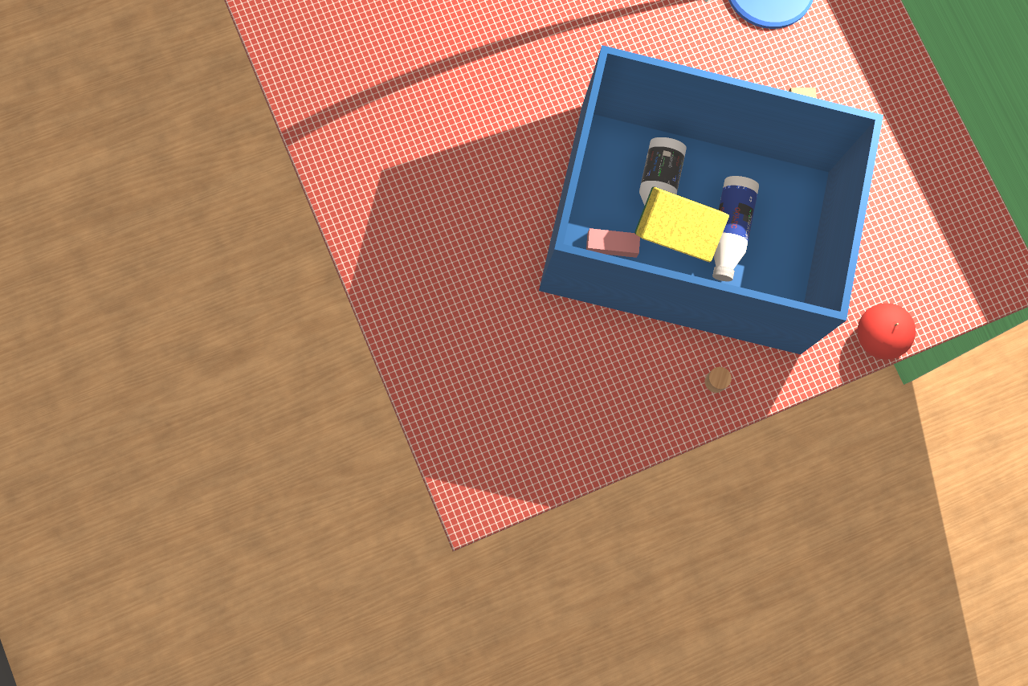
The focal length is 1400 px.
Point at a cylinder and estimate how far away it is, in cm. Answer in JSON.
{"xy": [718, 379], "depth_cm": 202.5}
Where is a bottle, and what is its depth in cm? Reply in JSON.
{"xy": [662, 166], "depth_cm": 205.9}
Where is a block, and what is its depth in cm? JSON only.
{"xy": [613, 242], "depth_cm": 206.1}
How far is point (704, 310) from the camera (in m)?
1.97
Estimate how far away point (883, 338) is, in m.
2.02
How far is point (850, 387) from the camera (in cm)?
287.2
